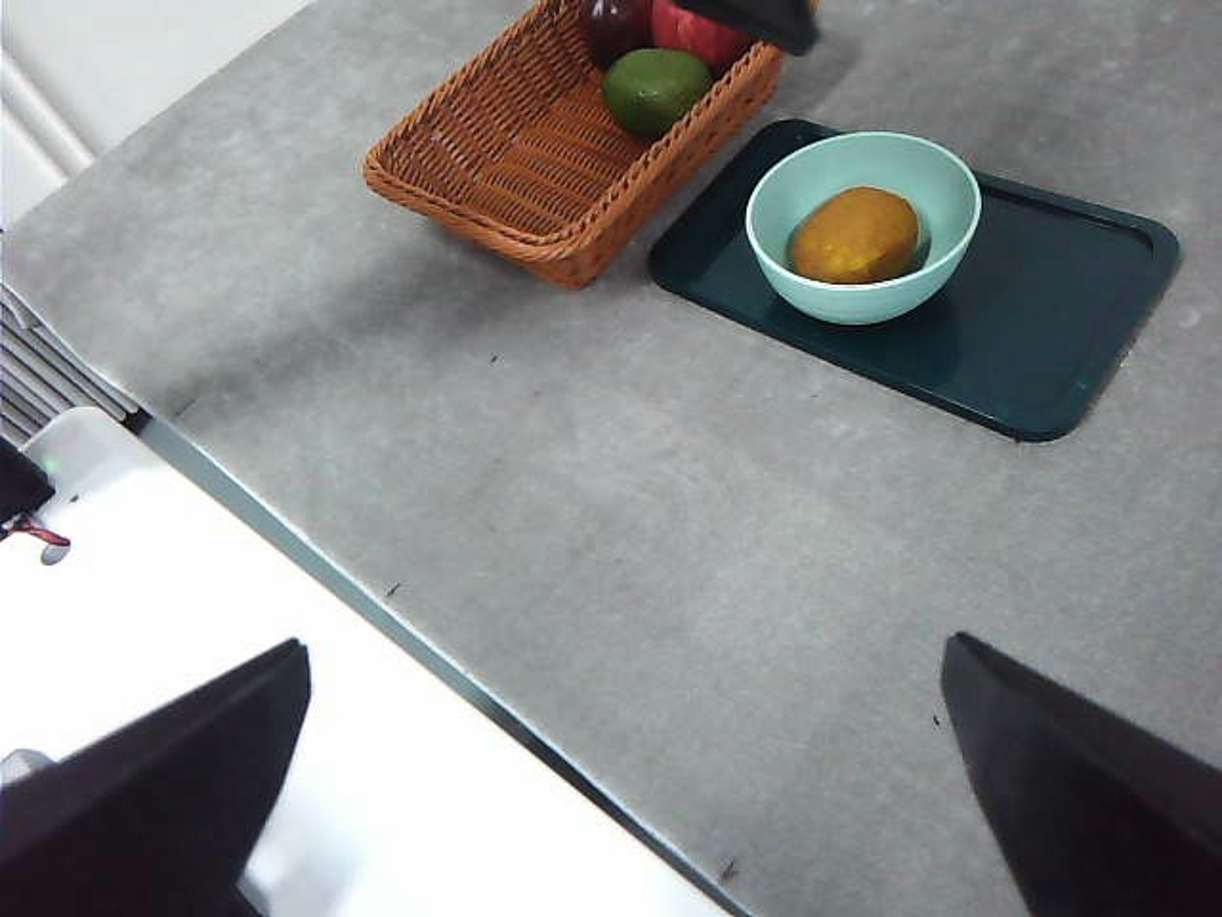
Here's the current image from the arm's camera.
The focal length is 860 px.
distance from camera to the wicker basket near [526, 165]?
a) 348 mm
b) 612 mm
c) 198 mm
b) 612 mm
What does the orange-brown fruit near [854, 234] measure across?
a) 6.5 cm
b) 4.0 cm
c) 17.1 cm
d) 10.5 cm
a) 6.5 cm
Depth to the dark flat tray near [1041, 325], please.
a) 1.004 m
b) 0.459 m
b) 0.459 m
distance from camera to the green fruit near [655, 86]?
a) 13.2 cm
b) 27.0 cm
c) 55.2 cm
c) 55.2 cm
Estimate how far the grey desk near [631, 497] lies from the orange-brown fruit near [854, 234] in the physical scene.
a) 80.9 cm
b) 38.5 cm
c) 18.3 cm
c) 18.3 cm
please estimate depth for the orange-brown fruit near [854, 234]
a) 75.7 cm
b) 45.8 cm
b) 45.8 cm
